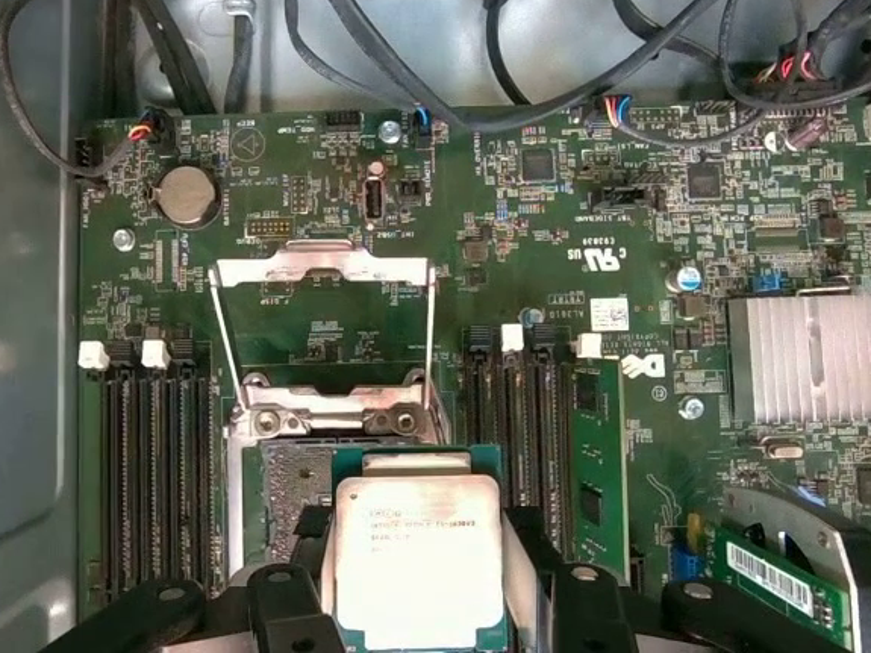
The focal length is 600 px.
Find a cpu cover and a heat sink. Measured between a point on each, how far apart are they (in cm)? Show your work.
Cpu cover: at (321, 264), depth ≈ 20.9 cm
Heat sink: at (803, 358), depth ≈ 19.4 cm
Offset across the image ≈ 16.2 cm
Depth offset = 20.9 - 19.4 = 1.5 cm
Distance = √(offset across the image² + depth offset²) = √(16.2² + 1.5²) = 16.3 cm
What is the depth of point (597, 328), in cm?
20.6
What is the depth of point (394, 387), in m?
0.20
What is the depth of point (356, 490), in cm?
15.5
